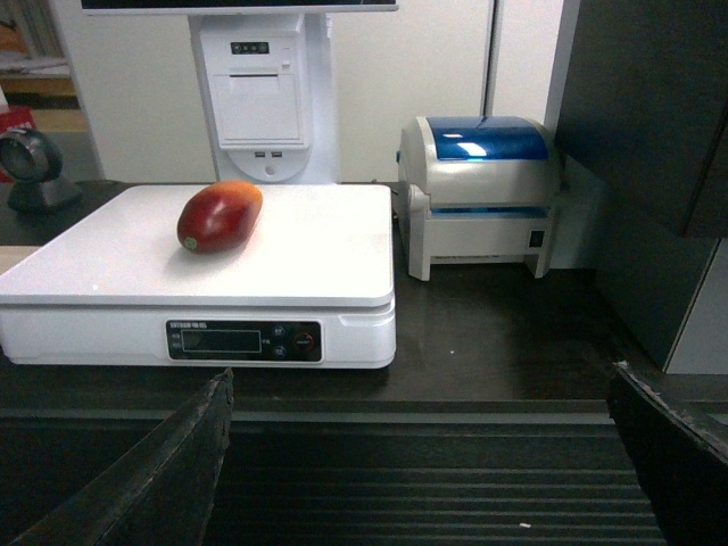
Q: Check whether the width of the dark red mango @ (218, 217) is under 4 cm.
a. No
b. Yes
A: a. No
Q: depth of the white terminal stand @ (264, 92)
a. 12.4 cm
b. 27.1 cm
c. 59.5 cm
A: c. 59.5 cm
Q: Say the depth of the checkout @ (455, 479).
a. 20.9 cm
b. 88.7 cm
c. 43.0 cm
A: c. 43.0 cm
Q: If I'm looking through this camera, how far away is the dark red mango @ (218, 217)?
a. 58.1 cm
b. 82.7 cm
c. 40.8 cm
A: c. 40.8 cm
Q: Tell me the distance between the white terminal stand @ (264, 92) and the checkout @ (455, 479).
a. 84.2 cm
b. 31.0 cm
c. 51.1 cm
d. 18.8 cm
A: c. 51.1 cm
